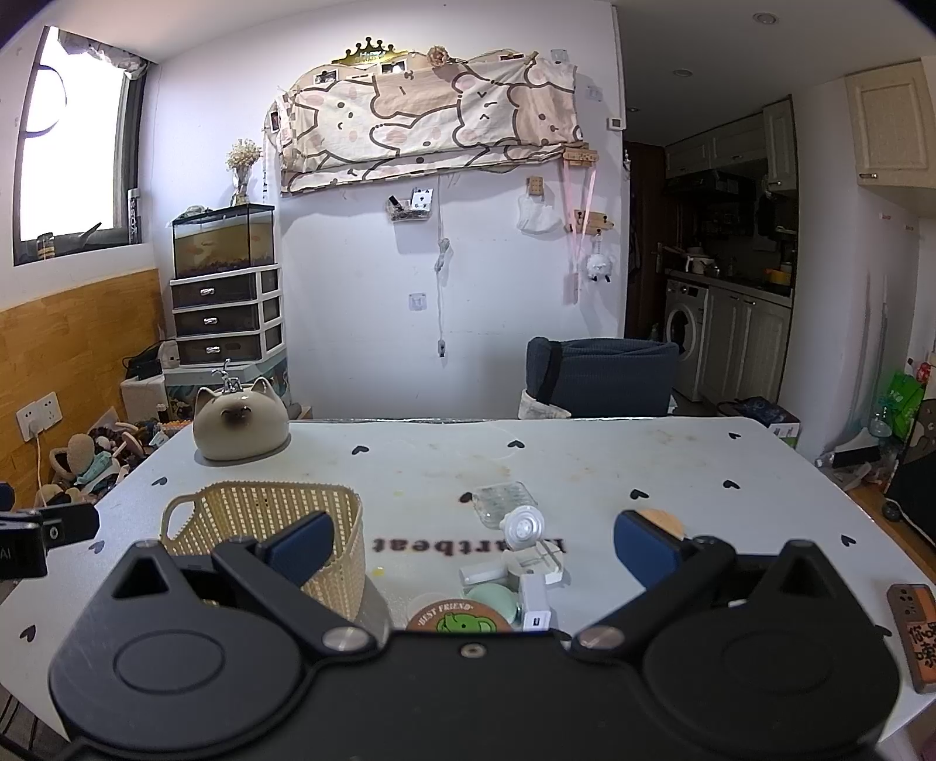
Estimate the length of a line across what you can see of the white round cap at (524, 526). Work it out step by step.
Real size ≈ 5.0 cm
Edge pixels: (503, 535), (543, 519)
Size in pixels = √((543 − 503)² + (535 − 519)²) = 43 px
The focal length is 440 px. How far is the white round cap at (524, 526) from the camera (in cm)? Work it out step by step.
Distance from the camera = focal length × real size / size in pixels = 440 × 5.0 / 43 = 51.2 cm
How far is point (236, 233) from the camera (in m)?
1.099
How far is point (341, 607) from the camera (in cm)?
32.8
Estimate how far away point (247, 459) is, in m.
0.664
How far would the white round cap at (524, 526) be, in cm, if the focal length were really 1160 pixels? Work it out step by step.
Distance from the camera = focal length × real size / size in pixels = 1160 × 5.0 / 43 = 134.9 cm
